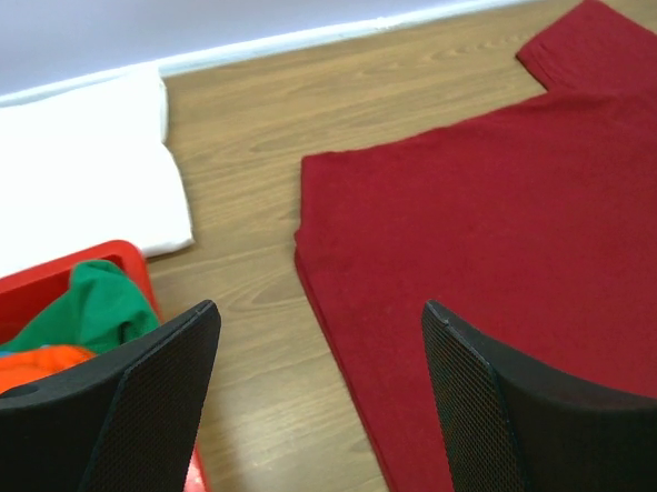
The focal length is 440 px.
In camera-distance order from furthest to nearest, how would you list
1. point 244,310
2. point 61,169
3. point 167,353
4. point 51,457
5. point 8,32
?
point 8,32 → point 61,169 → point 244,310 → point 167,353 → point 51,457

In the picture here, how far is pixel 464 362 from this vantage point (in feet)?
0.336

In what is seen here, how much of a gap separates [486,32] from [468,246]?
32.9 cm

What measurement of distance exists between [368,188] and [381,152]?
0.051 metres

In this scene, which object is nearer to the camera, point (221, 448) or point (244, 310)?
point (221, 448)

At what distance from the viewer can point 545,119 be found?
0.494 m

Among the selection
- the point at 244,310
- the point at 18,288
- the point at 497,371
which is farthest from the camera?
the point at 244,310

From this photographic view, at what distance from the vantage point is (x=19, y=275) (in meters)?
0.316

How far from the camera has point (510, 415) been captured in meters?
0.075

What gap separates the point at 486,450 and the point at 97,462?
0.243ft

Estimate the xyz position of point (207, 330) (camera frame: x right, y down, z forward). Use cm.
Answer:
(-3.8, 2.7, 13.7)

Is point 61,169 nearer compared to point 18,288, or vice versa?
point 18,288

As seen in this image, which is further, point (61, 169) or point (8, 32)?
point (8, 32)

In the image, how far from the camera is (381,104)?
1.660ft

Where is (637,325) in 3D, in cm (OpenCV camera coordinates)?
(27.7, 7.2, 38.0)

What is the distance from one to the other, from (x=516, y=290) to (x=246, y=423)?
264 millimetres

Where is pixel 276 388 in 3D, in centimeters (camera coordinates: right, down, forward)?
(-4.3, 11.7, 35.4)

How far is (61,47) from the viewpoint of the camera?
1.628 ft

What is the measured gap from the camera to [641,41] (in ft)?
1.845

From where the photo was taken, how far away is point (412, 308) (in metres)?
0.386

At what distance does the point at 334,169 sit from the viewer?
1.476ft

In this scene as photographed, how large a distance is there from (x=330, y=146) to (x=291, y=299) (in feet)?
0.597

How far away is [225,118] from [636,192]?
450 mm
